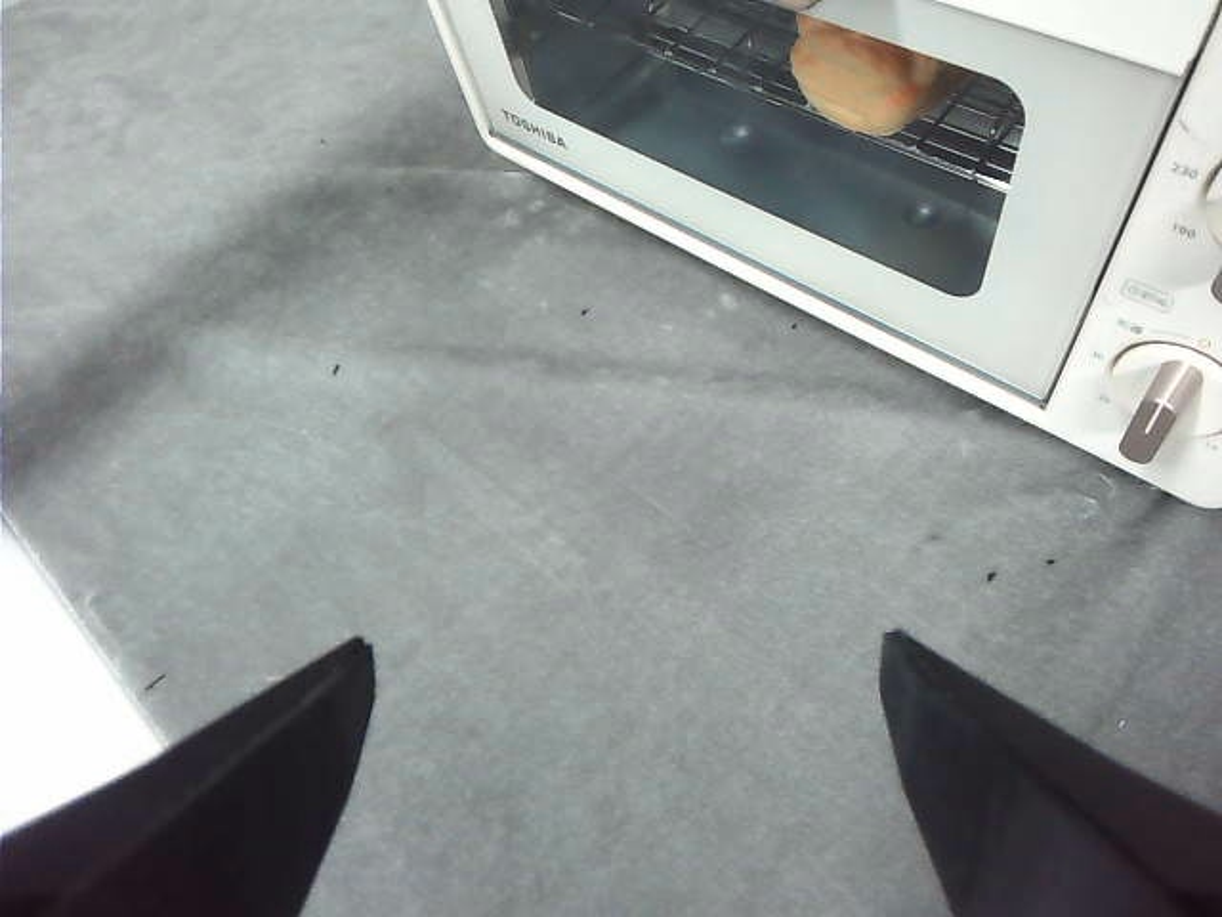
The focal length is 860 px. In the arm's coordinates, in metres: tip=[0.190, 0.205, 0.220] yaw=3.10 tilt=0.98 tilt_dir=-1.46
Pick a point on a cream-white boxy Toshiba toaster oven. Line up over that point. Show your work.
Cream-white boxy Toshiba toaster oven: at (1003, 243)
Where the gripper would land: (753, 878)
Offset right in the image ≈ 0.098 m
Offset up in the image ≈ 0.160 m
Image right, in the arm's axes = (cos(yaw), sin(yaw)) = (cos(3.10), sin(3.10)) = (-0.999, 0.042)
Image up, in the arm's axes = (-sin(yaw), cos(yaw)) = (-0.042, -0.999)
Move = offset right × image right + offset up × image up = 0.098 × (-0.999, 0.042) + 0.160 × (-0.042, -0.999) = (-0.105, -0.156) m
Target = tip + move = (0.190, 0.205) + (-0.105, -0.156) = (0.085, 0.049) m
Distance to move = √((-0.105)² + (-0.156)²) = 0.188 m
Lined up to begin with (within 0.02 m)? 0.188 ≥ 0.02, so no
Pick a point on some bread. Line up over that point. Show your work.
Bread: at (867, 85)
Where the gripper would land: (753, 878)
Offset right in the image ≈ 0.065 m
Offset up in the image ≈ 0.215 m
Image right, in the arm's axes = (cos(yaw), sin(yaw)) = (cos(3.10), sin(3.10)) = (-0.999, 0.042)
Image up, in the arm's axes = (-sin(yaw), cos(yaw)) = (-0.042, -0.999)
Move = offset right × image right + offset up × image up = 0.065 × (-0.999, 0.042) + 0.215 × (-0.042, -0.999) = (-0.074, -0.212) m
Target = tip + move = (0.190, 0.205) + (-0.074, -0.212) = (0.116, -0.007) m
Distance to move = √((-0.074)² + (-0.212)²) = 0.225 m
Lined up to begin with (within 0.02 m)? 0.225 ≥ 0.02, so no
